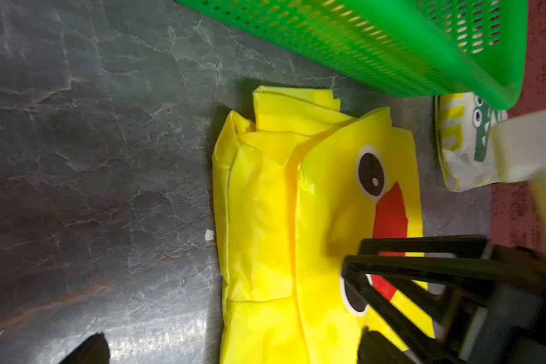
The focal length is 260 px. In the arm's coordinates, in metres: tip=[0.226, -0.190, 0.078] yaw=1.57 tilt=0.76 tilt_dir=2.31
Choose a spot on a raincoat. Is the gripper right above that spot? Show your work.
Raincoat: at (267, 249)
Where the gripper would land: (164, 290)
Offset right in the picture: about 0.063 m
Offset up in the picture: about 0.019 m
Picture right, in the arm's axes = (cos(yaw), sin(yaw)) = (cos(1.57), sin(1.57)) = (0.001, 1.000)
Picture up, in the arm's axes = (-sin(yaw), cos(yaw)) = (-1.000, 0.001)
Move = offset right * picture right + offset up * picture up = 0.063 * (0.001, 1.000) + 0.019 * (-1.000, 0.001) = (-0.019, 0.063) m
Goal = tip + move = (0.226, -0.190) + (-0.019, 0.063) = (0.207, -0.127) m
Distance to move = sqrt((-0.019)^2 + 0.063^2) = 0.066 m
Lined up (within 0.02 m)? 0.066 >= 0.02, so no
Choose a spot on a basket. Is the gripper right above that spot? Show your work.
Basket: at (347, 27)
Where the gripper would land: (164, 290)
Offset right in the picture: about 0.082 m
Offset up in the picture: about 0.140 m
Picture right, in the arm's axes = (cos(yaw), sin(yaw)) = (cos(1.57), sin(1.57)) = (0.001, 1.000)
Picture up, in the arm's axes = (-sin(yaw), cos(yaw)) = (-1.000, 0.001)
Move = offset right * picture right + offset up * picture up = 0.082 * (0.001, 1.000) + 0.140 * (-1.000, 0.001) = (-0.140, 0.082) m
Goal = tip + move = (0.226, -0.190) + (-0.140, 0.082) = (0.086, -0.108) m
Distance to move = sqrt((-0.140)^2 + 0.082^2) = 0.162 m
Lined up (within 0.02 m)? 0.162 >= 0.02, so no
